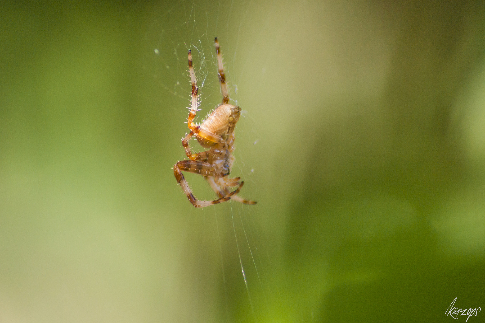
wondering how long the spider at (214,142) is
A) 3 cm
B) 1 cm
A
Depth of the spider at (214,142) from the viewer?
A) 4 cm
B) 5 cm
B
